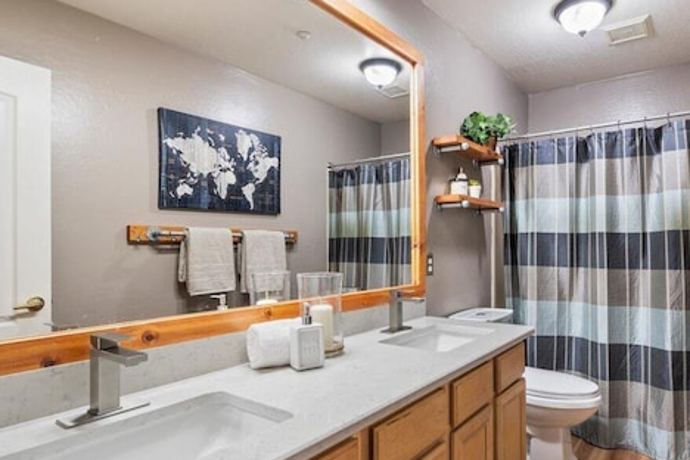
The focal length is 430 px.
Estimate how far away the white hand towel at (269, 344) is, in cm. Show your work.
Edges: (250, 366), (299, 320)
Physical size ≈ 20.2 cm
Apparent size = √((299 − 250)² + (366 − 320)²) = 67 px
Depth = focal length × physical size / apparent size = 430 × 20.2 / 67 = 129.6 cm
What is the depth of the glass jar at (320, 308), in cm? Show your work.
Edges: (325, 271), (327, 355)
Physical size ≈ 28.8 cm
Apparent size = √((327 − 325)² + (355 − 271)²) = 84 px
Depth = focal length × physical size / apparent size = 430 × 28.8 / 84 = 147.4 cm
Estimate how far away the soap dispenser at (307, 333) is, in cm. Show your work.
Edges: (307, 304), (307, 370)
Physical size ≈ 19.5 cm
Apparent size = 370 − 304 = 66 px
Depth = focal length × physical size / apparent size = 430 × 19.5 / 66 = 127.0 cm
